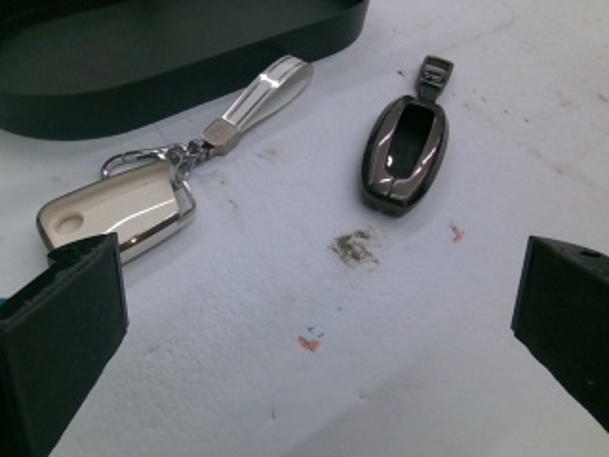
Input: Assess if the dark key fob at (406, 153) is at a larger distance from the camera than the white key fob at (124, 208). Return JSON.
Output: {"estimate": true}
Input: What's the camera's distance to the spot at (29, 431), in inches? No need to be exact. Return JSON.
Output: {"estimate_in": 2}
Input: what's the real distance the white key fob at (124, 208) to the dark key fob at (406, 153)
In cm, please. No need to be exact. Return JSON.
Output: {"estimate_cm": 14}
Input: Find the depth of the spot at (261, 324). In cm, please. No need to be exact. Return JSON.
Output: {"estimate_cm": 17}
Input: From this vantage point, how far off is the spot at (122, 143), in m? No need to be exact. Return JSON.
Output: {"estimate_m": 0.22}
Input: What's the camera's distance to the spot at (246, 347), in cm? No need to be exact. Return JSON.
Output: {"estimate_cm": 17}
